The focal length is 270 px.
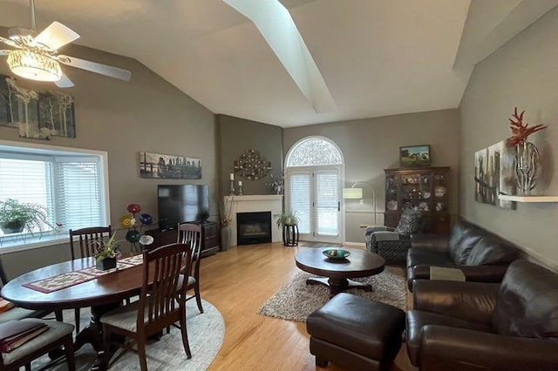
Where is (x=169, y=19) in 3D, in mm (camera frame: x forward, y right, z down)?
(3416, -1406, -2134)

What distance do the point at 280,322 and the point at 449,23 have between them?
405 cm

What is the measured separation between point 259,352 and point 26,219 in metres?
3.40

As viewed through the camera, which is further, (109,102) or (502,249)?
(109,102)

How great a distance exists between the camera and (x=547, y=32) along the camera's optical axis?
2248mm

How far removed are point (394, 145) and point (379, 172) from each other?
0.70m

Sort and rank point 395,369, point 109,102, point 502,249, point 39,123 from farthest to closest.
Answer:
1. point 109,102
2. point 39,123
3. point 502,249
4. point 395,369

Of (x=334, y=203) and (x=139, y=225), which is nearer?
(x=139, y=225)

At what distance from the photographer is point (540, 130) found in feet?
7.56

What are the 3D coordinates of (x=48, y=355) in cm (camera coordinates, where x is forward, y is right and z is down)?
(237, -206, 152)

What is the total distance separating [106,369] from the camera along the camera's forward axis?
2180 mm

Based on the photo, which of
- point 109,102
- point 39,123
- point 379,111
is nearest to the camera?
point 39,123

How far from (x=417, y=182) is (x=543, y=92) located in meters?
3.29

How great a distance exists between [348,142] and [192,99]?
373 centimetres

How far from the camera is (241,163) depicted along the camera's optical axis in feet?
21.8

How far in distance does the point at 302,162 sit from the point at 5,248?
5.72m

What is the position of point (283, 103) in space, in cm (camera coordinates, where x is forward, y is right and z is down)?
(568, 10, -176)

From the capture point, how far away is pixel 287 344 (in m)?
2.52

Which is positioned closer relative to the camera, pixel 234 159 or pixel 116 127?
pixel 116 127

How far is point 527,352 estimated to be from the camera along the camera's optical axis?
4.41ft

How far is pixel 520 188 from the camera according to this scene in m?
2.34

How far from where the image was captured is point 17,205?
339 cm

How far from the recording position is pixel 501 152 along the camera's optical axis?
2.88m
